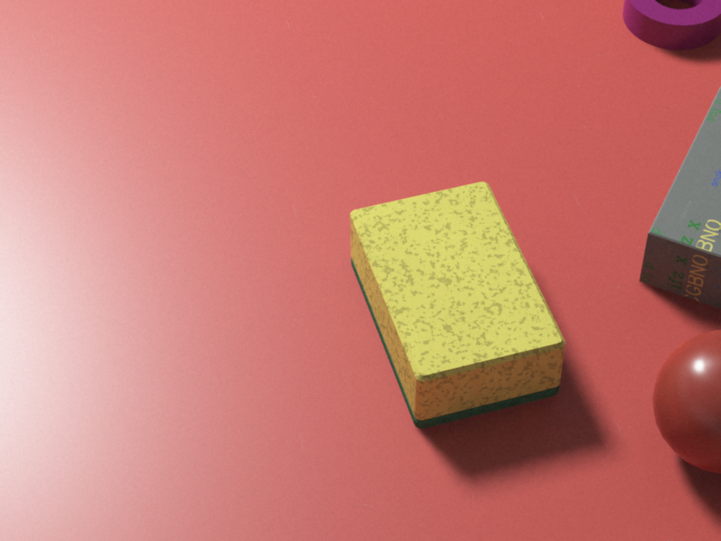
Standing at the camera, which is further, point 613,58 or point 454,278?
point 613,58

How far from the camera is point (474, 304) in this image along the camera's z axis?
0.788 metres

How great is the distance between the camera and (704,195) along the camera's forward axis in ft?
2.749

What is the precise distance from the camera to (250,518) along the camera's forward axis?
2.485ft

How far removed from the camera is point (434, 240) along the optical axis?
32.12 inches

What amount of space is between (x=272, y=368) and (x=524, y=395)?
4.89 inches

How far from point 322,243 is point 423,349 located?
12.1 cm

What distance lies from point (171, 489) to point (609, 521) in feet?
0.665

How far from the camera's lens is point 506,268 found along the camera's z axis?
2.636ft

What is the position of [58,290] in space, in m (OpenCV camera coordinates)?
(-0.156, 0.010, 0.849)

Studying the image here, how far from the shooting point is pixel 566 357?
32.21 inches

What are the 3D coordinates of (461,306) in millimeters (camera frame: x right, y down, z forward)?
(48, 17, 788)

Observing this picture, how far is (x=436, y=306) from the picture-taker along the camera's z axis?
2.584 feet

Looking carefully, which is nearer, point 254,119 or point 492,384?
point 492,384

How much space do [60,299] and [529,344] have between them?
9.63 inches

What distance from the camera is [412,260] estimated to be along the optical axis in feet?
2.649

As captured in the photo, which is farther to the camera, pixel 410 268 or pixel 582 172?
pixel 582 172
